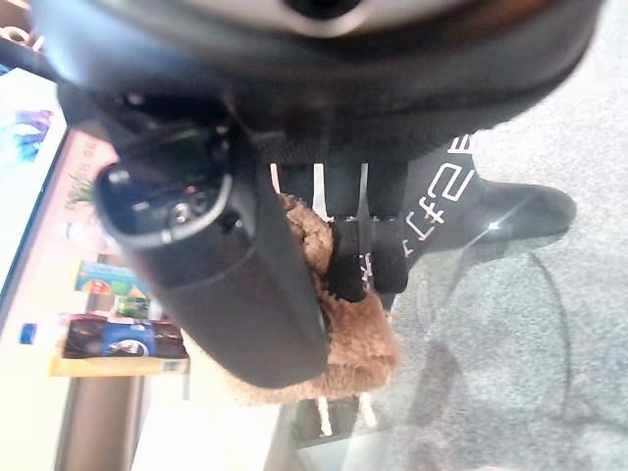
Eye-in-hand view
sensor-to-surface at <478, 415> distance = 46.3 cm
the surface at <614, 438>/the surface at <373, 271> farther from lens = the surface at <614, 438>
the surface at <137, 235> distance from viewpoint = 5.7 cm
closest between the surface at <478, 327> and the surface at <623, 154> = the surface at <623, 154>
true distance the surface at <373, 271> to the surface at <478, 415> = 49.3 cm
